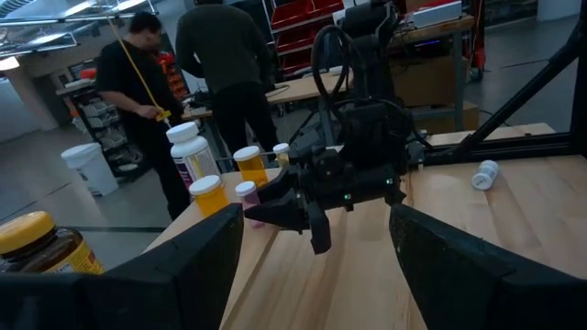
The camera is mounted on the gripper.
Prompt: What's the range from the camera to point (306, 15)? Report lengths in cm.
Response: Approximately 429.3 cm

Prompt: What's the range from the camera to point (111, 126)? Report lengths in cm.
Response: Approximately 371.7 cm

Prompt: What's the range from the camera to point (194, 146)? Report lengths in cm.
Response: Approximately 50.6 cm

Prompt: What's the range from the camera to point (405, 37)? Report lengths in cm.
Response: Approximately 217.7 cm

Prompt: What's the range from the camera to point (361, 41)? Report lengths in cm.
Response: Approximately 44.0 cm

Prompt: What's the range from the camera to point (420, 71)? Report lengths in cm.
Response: Approximately 238.2 cm

